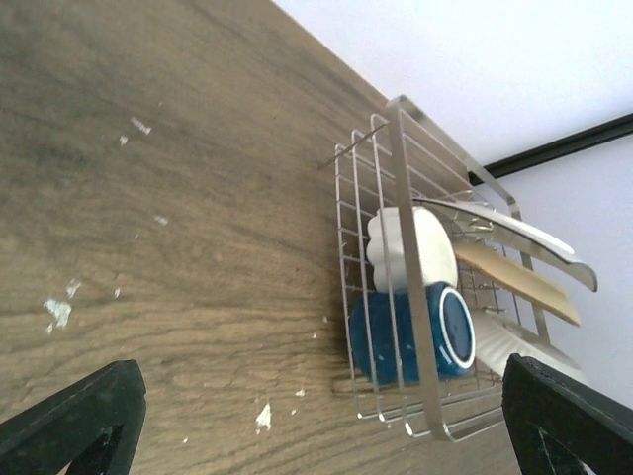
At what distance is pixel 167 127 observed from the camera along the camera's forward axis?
29.7cm

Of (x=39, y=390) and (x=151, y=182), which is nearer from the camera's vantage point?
(x=39, y=390)

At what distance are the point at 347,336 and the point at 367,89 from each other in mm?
394

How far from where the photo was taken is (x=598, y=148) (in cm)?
76.9

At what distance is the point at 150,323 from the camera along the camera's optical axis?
0.249 meters

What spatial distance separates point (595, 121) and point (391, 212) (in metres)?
0.572

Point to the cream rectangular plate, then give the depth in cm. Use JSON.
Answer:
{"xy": [514, 282], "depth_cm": 45.6}

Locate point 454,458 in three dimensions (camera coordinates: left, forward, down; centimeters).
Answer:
(-17.6, 50.4, 28.6)

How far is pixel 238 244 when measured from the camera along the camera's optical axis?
32.1 centimetres

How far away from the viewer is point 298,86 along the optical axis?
0.447 metres

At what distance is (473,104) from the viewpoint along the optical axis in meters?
0.667

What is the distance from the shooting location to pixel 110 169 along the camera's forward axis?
254 mm

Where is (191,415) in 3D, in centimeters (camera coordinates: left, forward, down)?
(8.5, 25.4, 11.5)

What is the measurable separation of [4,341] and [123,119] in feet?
0.518

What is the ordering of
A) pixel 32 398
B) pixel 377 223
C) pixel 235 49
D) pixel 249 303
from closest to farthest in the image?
1. pixel 32 398
2. pixel 249 303
3. pixel 235 49
4. pixel 377 223

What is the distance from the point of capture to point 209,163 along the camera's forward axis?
1.045 feet

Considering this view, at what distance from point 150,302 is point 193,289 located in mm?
33

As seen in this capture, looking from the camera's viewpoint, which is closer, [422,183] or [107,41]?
[107,41]
